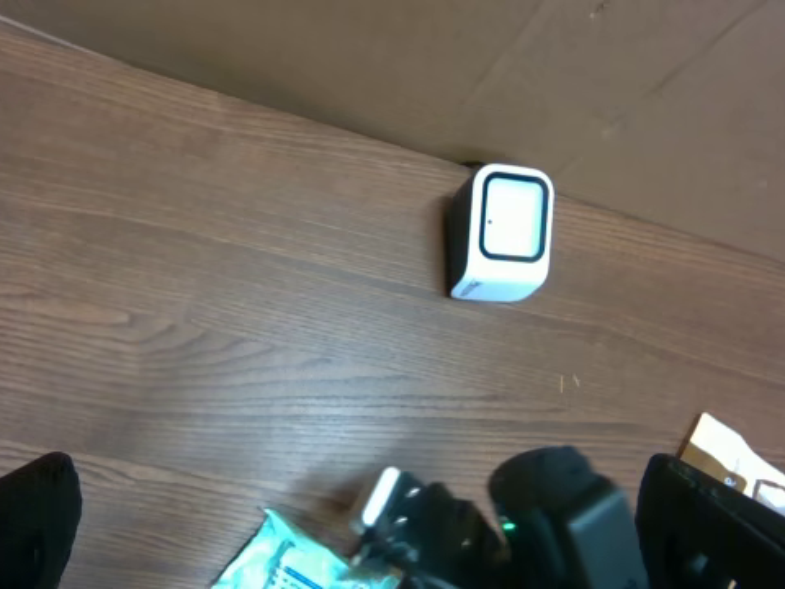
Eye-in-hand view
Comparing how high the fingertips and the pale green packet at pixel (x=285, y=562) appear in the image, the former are higher.
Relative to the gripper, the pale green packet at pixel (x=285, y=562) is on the left.
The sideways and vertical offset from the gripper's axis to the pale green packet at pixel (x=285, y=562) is 0.056 m to the left and 0.325 m down.
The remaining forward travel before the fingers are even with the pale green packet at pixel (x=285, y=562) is 0.230 m.
